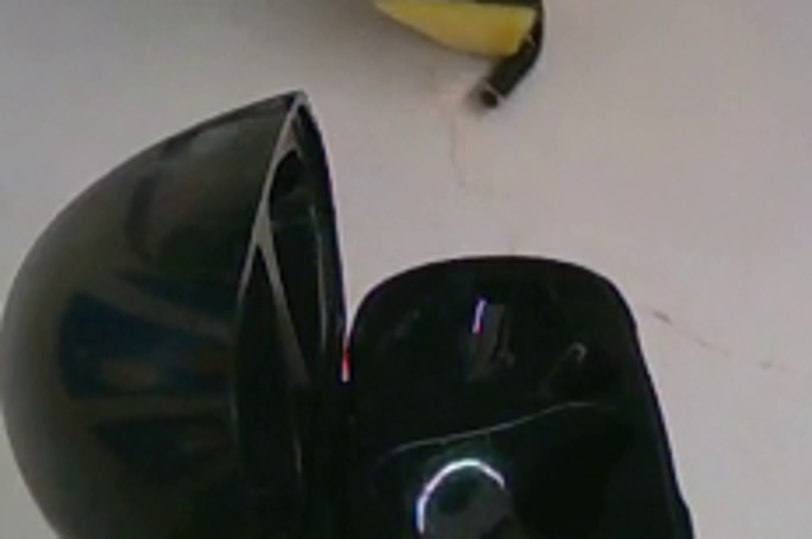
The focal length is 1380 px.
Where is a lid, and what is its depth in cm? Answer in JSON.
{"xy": [173, 330], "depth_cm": 7.8}
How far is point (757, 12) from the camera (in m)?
0.336
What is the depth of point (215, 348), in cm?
7.7
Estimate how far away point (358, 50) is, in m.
0.318
